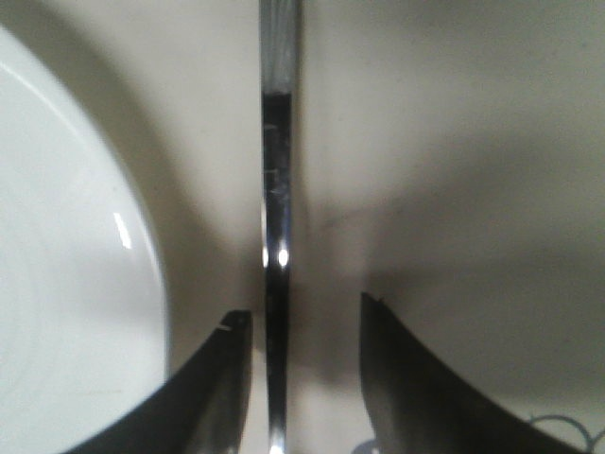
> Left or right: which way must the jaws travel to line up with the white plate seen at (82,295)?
left
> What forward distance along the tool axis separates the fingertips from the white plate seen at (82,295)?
~1.8 centimetres
